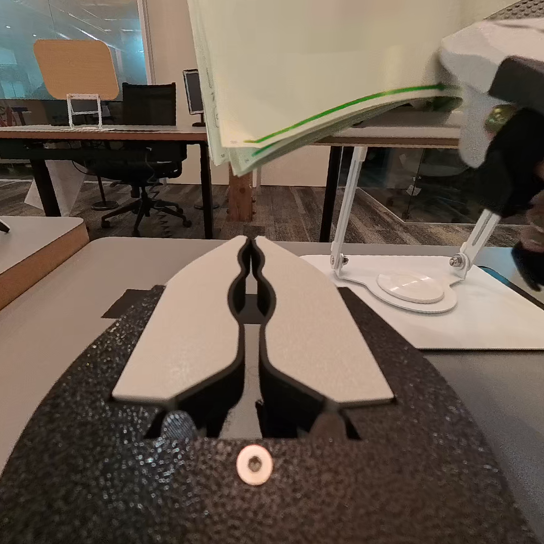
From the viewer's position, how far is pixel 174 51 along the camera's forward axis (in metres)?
2.924

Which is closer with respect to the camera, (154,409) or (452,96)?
(154,409)

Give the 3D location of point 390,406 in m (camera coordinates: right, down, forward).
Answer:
(0.025, 0.028, 0.066)

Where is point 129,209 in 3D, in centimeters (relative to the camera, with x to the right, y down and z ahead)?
(-112.0, -49.5, 220.7)

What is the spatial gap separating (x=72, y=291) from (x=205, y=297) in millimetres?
274

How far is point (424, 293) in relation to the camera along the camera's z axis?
11.89 inches

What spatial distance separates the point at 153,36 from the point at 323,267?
372.2 centimetres

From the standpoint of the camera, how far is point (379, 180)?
374.3 centimetres

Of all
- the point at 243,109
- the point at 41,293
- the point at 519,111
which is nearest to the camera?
the point at 519,111

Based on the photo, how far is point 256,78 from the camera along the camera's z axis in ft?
0.628

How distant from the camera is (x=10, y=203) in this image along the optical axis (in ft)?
8.512

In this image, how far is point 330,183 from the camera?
1395mm

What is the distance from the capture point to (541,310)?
0.302m

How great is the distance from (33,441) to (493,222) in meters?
0.363

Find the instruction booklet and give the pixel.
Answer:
(318, 23)

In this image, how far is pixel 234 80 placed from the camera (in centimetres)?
20.3

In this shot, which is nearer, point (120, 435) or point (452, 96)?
point (120, 435)

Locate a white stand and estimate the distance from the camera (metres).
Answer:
(489, 323), 0.278 metres
